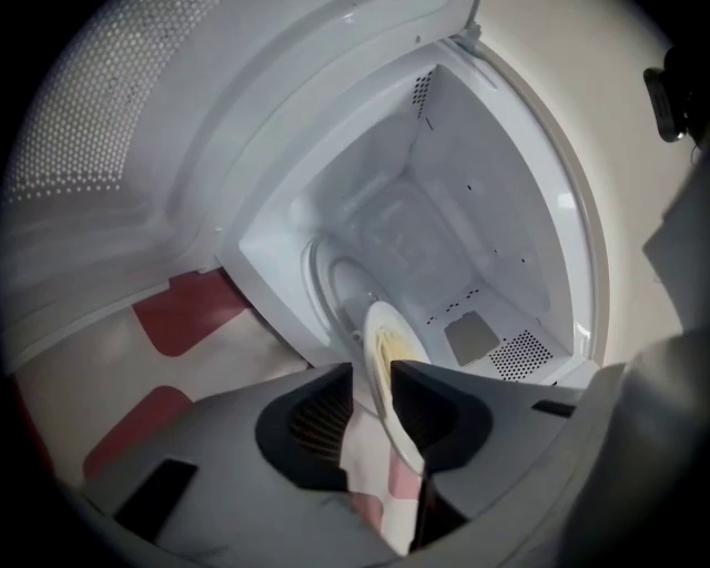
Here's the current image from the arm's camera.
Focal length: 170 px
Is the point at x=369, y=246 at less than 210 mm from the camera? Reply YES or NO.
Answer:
NO.
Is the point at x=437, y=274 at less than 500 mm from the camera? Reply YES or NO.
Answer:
YES.
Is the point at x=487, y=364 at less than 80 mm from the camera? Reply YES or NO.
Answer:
NO.
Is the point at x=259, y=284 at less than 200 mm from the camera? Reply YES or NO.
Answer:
YES.
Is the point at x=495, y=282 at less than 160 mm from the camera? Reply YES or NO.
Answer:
NO.
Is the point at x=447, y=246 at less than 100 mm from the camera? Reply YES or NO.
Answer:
NO.
